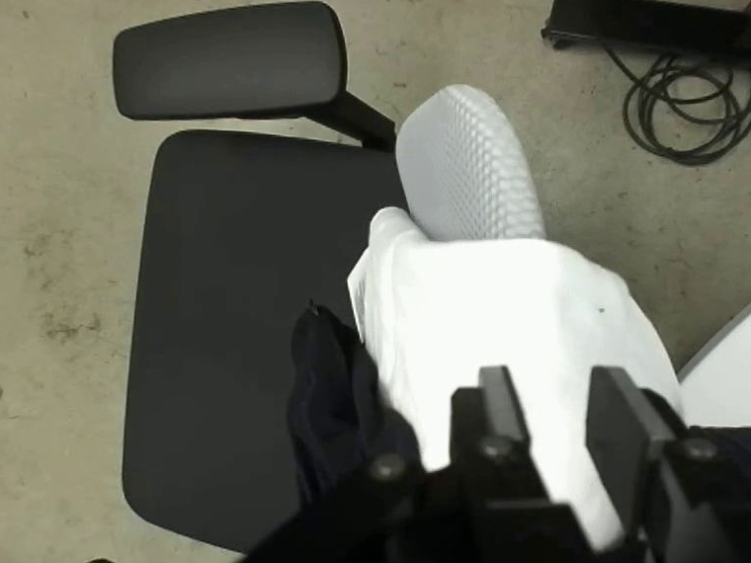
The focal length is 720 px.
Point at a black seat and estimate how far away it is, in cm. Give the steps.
Location: (264, 202)
Endpoints: (226, 546), (285, 137)
Apparent size = sqrt((285 - 226)**2 + (546 - 137)**2) = 413 px
Actual size ~ 48.2 cm
Distance from the camera = focal length * actual size / apparent size = 720 * 48.2 / 413 = 84.0 cm
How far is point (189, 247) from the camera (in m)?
0.85
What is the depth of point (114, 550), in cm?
141.5
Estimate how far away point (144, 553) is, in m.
1.40
